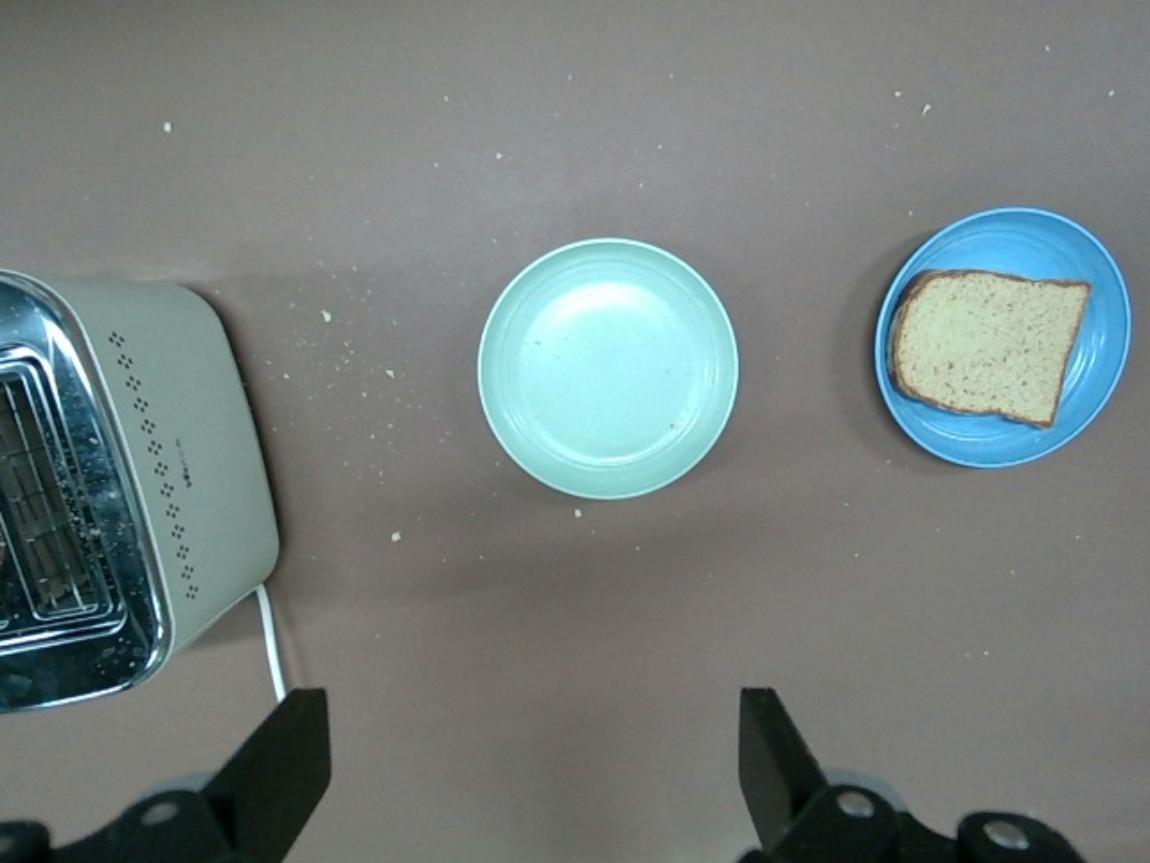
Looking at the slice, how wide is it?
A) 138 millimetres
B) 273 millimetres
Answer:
A) 138 millimetres
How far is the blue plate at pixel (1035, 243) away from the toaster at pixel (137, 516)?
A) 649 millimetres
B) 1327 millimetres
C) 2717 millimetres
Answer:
A) 649 millimetres
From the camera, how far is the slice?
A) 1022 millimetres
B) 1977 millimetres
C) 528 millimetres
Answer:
C) 528 millimetres
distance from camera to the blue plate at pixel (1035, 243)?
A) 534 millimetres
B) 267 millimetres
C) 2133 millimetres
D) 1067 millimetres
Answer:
A) 534 millimetres
